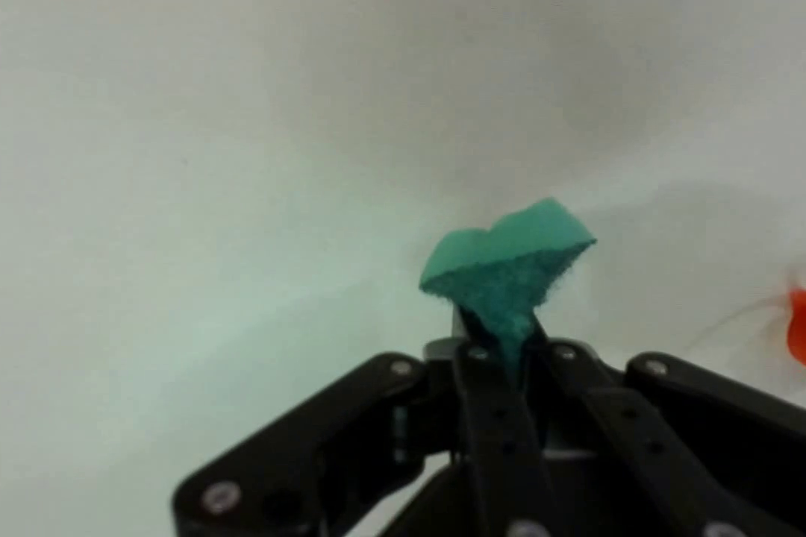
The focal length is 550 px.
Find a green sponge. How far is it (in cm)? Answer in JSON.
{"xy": [494, 269], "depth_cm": 14.4}
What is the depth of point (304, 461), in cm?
9.1
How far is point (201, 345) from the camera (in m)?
0.21
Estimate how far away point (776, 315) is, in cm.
22.9
